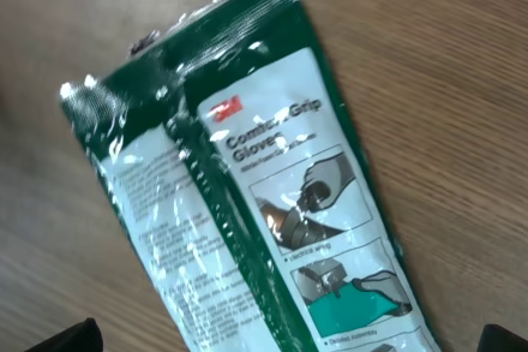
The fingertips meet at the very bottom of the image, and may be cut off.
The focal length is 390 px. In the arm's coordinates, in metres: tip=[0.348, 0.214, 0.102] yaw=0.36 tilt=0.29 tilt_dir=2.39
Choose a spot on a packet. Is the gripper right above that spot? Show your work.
Packet: at (216, 135)
Where the gripper would land: (315, 239)
Offset right in the image ≈ -0.049 m
Offset up in the image ≈ 0.049 m
Image right, in the arm's axes = (cos(yaw), sin(yaw)) = (cos(0.36), sin(0.36)) = (0.936, 0.352)
Image up, in the arm's axes = (-sin(yaw), cos(yaw)) = (-0.352, 0.936)
Move = offset right × image right + offset up × image up = -0.049 × (0.936, 0.352) + 0.049 × (-0.352, 0.936) = (-0.063, 0.029) m
New position = tip + move = (0.348, 0.214) + (-0.063, 0.029) = (0.285, 0.243) m
Length of the move = √((-0.063)² + 0.029²) = 0.069 m
Lined up (within 0.02 m)? 0.069 ≥ 0.02, so no
